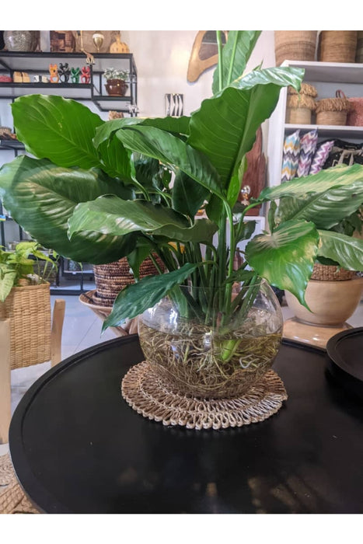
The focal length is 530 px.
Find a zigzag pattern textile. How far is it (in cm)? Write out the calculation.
Position in the image: (291, 156)
Edges: (287, 180), (296, 130)
Size in pixels = √((296 - 287)² + (180 - 130)²) = 51 px
True size ≈ 29.8 cm
Distance from the camera = focal length × true size / size in pixels = 530 × 29.8 / 51 = 309.7 cm
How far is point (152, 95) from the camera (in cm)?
378.6
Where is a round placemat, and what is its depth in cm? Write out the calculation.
Position in the image: (197, 408)
Edges: (123, 395), (280, 406)
Size in pixels = √((280 - 123)² + (406 - 395)²) = 157 px
True size ≈ 27.7 cm
Distance from the camera = focal length × true size / size in pixels = 530 × 27.7 / 157 = 93.5 cm
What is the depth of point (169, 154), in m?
0.742
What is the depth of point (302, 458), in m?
0.813
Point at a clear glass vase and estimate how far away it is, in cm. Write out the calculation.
Position in the image: (213, 339)
Edges: (143, 351), (281, 325)
Size in pixels = √((281 - 143)² + (351 - 325)²) = 140 px
True size ≈ 23.6 cm
Distance from the camera = focal length × true size / size in pixels = 530 × 23.6 / 140 = 89.3 cm
